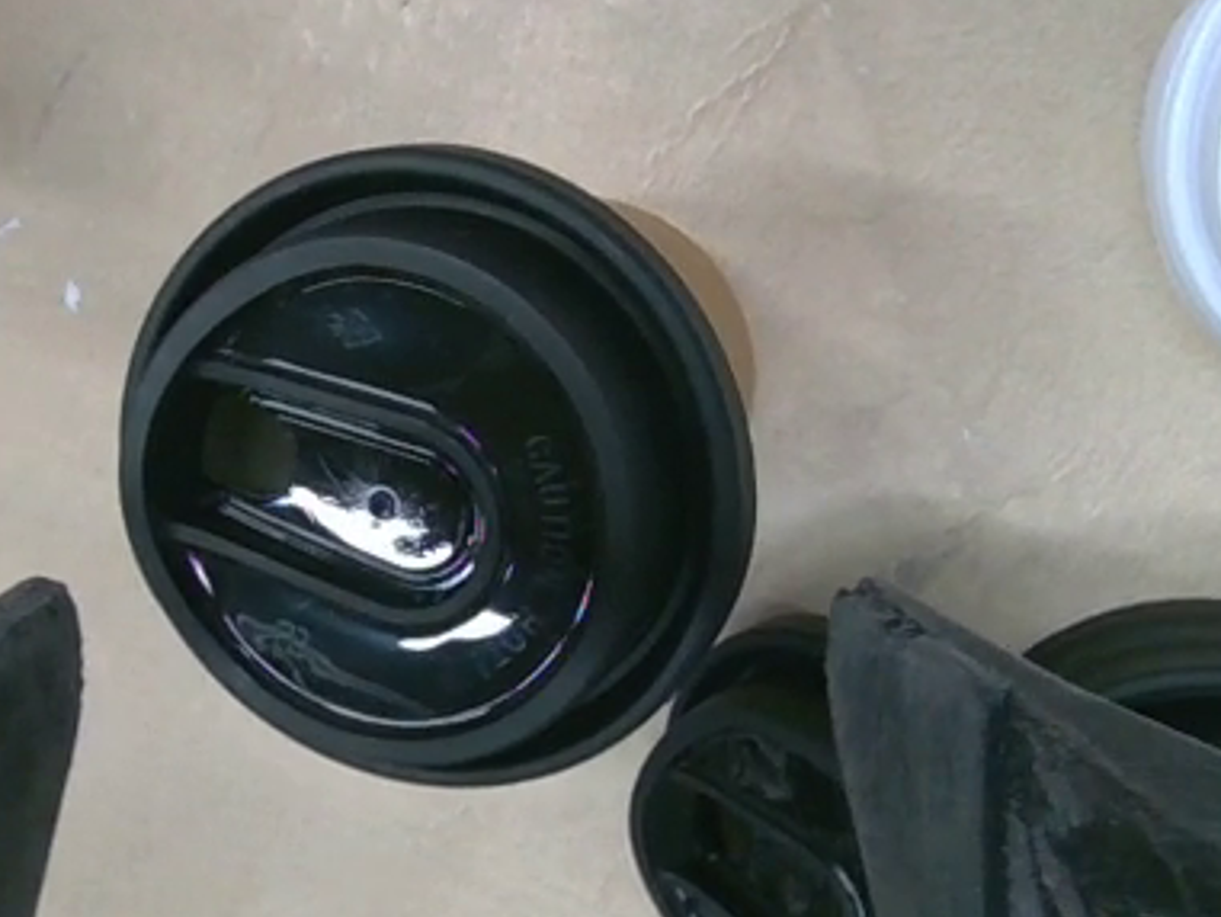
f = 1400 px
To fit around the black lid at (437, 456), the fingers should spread 8.6 cm.
